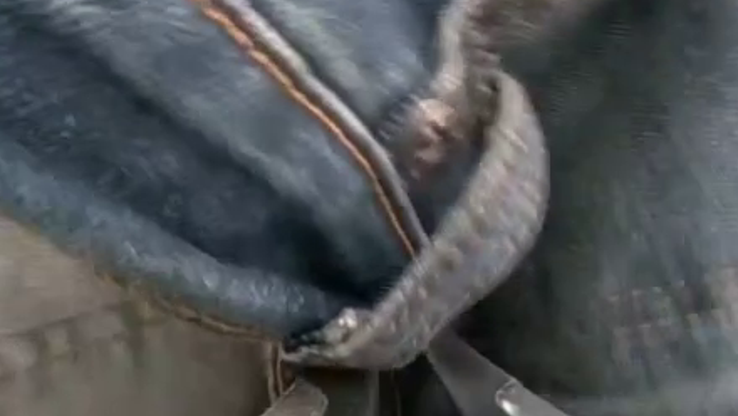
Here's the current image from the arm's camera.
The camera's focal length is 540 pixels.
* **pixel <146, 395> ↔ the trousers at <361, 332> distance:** 55 millimetres
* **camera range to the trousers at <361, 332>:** 76 millimetres
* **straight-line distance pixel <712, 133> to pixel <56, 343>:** 130 millimetres
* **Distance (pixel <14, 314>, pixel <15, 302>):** 2 millimetres
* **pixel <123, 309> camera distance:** 105 millimetres
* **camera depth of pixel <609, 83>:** 105 millimetres
